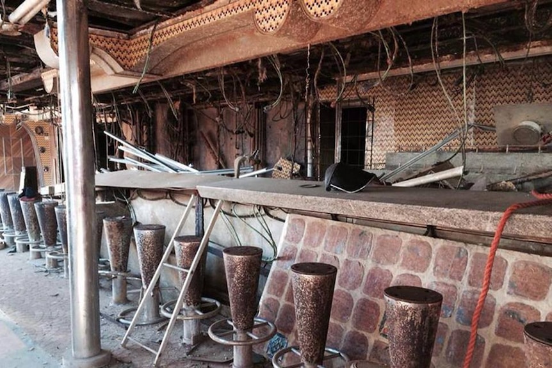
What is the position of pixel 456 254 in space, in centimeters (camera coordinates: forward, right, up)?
(219, 101, -39)

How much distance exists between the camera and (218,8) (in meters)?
3.01

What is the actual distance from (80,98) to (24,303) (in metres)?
2.72

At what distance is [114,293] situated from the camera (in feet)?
13.5

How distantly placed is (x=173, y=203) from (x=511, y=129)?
4.12 metres

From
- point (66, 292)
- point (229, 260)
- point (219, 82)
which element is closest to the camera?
point (229, 260)

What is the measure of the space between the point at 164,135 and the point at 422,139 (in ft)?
19.7

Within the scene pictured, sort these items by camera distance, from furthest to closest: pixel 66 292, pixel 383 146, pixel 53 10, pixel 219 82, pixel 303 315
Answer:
pixel 383 146, pixel 219 82, pixel 66 292, pixel 53 10, pixel 303 315

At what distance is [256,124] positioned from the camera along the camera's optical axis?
7.95 m

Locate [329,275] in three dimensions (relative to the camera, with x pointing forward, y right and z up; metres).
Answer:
(2.10, 0.29, -0.49)

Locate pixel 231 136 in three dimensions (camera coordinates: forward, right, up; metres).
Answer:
(8.54, -0.97, 1.05)

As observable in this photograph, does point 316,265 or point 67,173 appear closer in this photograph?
point 316,265

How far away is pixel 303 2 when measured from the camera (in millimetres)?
2248

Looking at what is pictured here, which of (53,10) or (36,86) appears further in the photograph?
(36,86)

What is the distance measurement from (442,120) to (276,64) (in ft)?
11.0

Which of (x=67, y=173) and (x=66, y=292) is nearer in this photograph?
(x=67, y=173)

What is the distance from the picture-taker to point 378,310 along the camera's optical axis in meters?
2.37

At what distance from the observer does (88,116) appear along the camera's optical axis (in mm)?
2766

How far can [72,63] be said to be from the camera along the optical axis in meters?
2.70

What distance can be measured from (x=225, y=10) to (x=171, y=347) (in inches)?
105

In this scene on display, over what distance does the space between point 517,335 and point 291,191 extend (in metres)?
1.41

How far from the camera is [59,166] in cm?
1145

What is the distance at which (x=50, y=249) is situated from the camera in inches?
208
